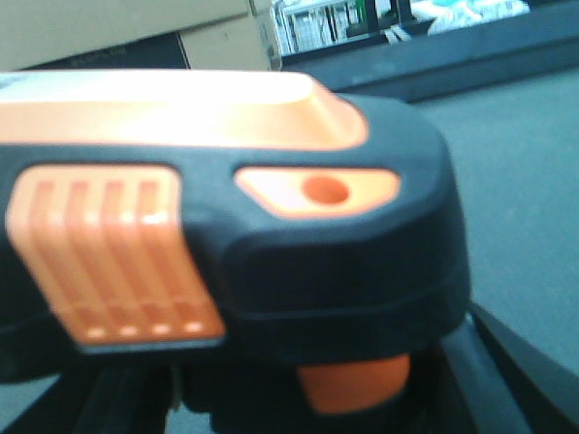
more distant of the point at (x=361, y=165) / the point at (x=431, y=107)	The point at (x=431, y=107)
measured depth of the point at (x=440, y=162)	6.1 centimeters
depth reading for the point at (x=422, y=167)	6.0 centimeters
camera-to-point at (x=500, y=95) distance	60.2 centimeters
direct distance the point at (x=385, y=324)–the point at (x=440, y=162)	2.6 centimeters
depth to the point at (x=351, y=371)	8.3 centimeters
